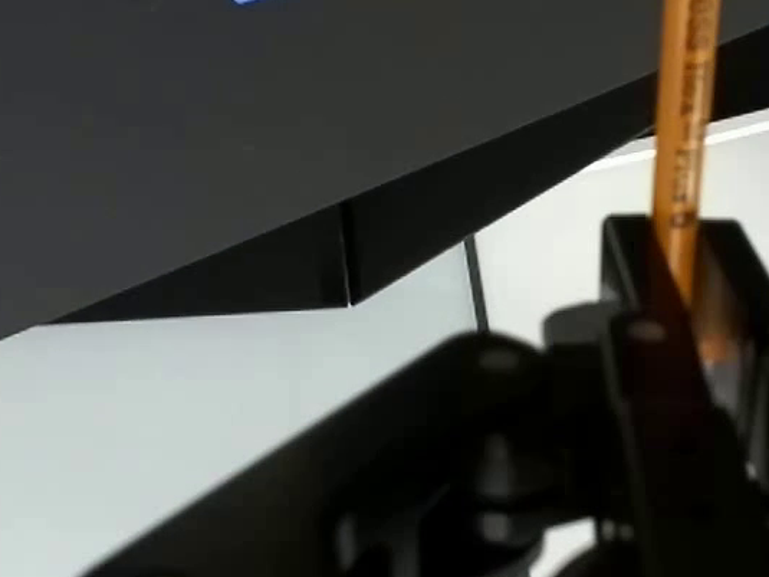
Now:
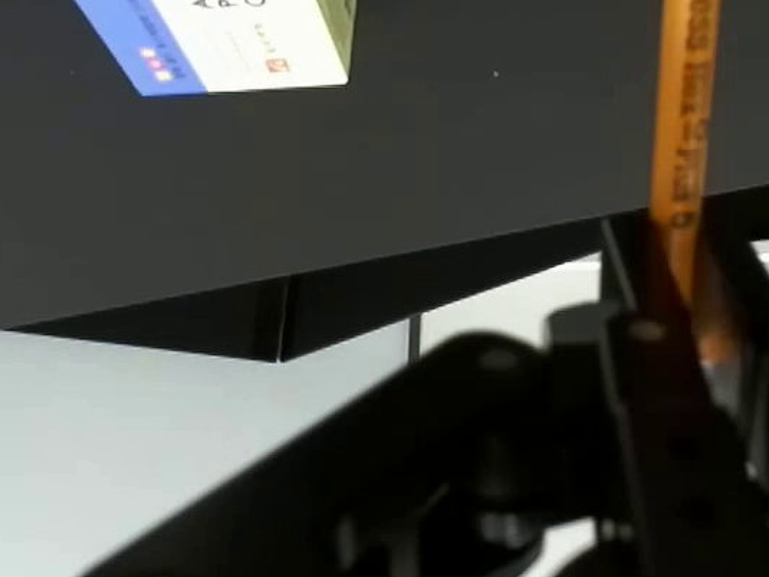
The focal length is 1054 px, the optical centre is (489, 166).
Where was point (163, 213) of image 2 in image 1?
[247, 141]
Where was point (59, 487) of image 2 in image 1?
[166, 453]
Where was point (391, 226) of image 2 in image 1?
[464, 115]
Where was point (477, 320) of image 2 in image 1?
[528, 230]
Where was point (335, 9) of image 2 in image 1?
out of view
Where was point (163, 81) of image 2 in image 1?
out of view
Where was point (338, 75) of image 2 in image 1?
out of view
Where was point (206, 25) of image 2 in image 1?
out of view
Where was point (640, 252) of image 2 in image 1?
on the gripper
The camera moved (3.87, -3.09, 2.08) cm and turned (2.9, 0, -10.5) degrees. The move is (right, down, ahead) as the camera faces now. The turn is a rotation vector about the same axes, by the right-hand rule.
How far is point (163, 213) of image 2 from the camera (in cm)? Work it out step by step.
Same point in image 1: (247, 141)
Lens distortion: small
With the camera's turn undone = (247, 141) rotated by (-2.9, 0, 10.5) degrees = (251, 150)
Shift in x = 251 - 163 = 88 px
Pixels from centre = 251 - 489 = -238 px
Depth = (focal length * move right - pixels from centre * move ahead) / shift = (1054 * 3.87 - (-238) * 2.08) / 88 = (4078.98 - (-495.04)) / 88 = 4574.02 / 88 = 52.0 cm
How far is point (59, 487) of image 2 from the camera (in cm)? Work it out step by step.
Same point in image 1: (166, 453)
Lens distortion: small
With the camera's turn undone = (166, 453) rotated by (-2.9, 0, 10.5) degrees = (109, 446)
Shift in x = 109 - 59 = 50 px
Pixels from centre = 109 - 489 = -380 px
Depth = (focal length * move right - pixels from centre * move ahead) / shift = (1054 * 3.87 - (-380) * 2.08) / 50 = (4078.98 - (-790.4)) / 50 = 4869.38 / 50 = 97.4 cm
